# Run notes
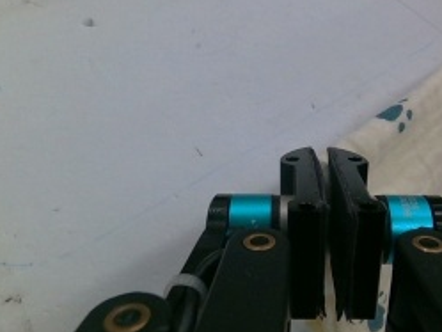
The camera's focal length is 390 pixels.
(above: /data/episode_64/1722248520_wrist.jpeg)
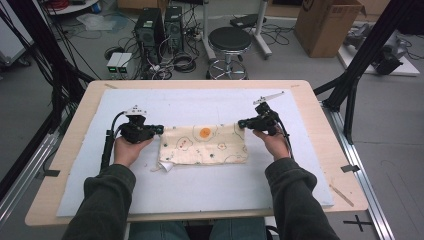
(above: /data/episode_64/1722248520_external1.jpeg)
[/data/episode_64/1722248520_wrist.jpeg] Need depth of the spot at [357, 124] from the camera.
0.192 m
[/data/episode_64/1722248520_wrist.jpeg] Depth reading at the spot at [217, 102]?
0.194 m
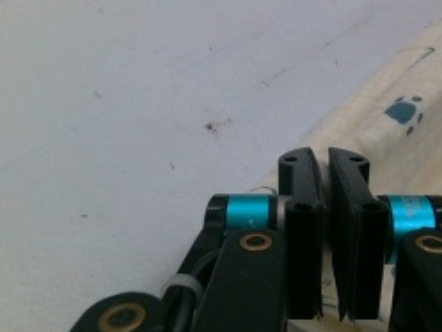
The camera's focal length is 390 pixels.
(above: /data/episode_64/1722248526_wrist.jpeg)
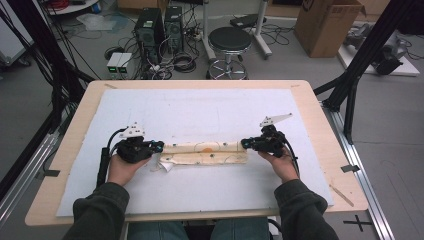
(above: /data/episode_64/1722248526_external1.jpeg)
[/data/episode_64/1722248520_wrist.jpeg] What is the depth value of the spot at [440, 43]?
0.238 m
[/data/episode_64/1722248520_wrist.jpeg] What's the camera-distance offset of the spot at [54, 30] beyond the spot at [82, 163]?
0.044 m
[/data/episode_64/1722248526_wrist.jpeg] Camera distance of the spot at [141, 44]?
0.220 m
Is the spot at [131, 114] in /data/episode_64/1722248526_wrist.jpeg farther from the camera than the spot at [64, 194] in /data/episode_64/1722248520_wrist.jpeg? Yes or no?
yes
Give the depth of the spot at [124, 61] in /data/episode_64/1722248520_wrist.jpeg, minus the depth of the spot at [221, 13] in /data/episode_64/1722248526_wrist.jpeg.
-0.036 m
